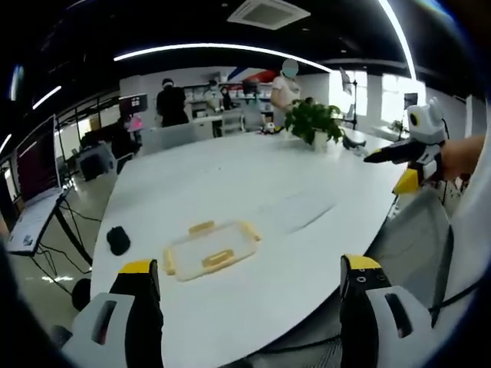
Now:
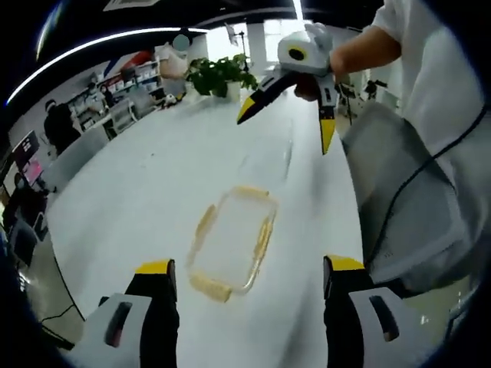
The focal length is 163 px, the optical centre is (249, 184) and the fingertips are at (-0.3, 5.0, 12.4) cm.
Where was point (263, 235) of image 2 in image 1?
[218, 258]
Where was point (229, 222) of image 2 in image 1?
[215, 240]
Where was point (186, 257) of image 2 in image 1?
[172, 241]
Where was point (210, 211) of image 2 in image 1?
[207, 225]
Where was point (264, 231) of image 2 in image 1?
[221, 256]
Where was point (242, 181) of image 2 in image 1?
[253, 219]
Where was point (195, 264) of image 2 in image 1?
[173, 247]
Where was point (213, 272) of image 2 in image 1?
[177, 257]
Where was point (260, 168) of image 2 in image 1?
[277, 217]
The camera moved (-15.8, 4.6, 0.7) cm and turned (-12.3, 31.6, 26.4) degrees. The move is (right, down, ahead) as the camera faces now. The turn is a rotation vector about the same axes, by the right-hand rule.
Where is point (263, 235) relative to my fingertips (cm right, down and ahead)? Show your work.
Same point in image 1: (218, 258)
Lens distortion: small
Without the rotation = (218, 258) rotated by (12.3, -31.6, -26.4) degrees = (152, 260)
Shift in x = 152 - 263 = -111 px
Pixels from centre = 152 - 249 = -97 px
Depth = (focal length * move right - pixels from centre * move ahead) / shift = (163 * (-15.8) - (-97) * 0.7) / (-111) = (-2575.4 - (-67.9)) / (-111) = -2507.5 / (-111) = 22.6 cm
Right of the camera ≈ 2.0 cm
Down from the camera ≈ 7.3 cm
Offset = (right, down, depth) - fingertips = (2.0, 7.3, 22.6) - (-0.3, 5.0, 12.4) = (2.3, 2.3, 10.2) cm
Is that point where the fingertips would close? no
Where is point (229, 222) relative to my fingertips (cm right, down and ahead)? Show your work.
Same point in image 1: (215, 240)
Lens distortion: small
Without the rotation = (215, 240) rotated by (12.3, -31.6, -26.4) degrees = (137, 247)
Shift in x = 137 - 229 = -92 px
Pixels from centre = 137 - 249 = -112 px
Depth = (focal length * move right - pixels from centre * move ahead) / shift = (163 * (-15.8) - (-112) * 0.7) / (-92) = (-2575.4 - (-78.4)) / (-92) = -2497 / (-92) = 27.1 cm
Right of the camera ≈ -3.4 cm
Down from the camera ≈ 6.5 cm
Offset = (right, down, depth) - fingertips = (-3.4, 6.5, 27.1) - (-0.3, 5.0, 12.4) = (-3.1, 1.5, 14.7) cm
Is that point where the fingertips would close? no
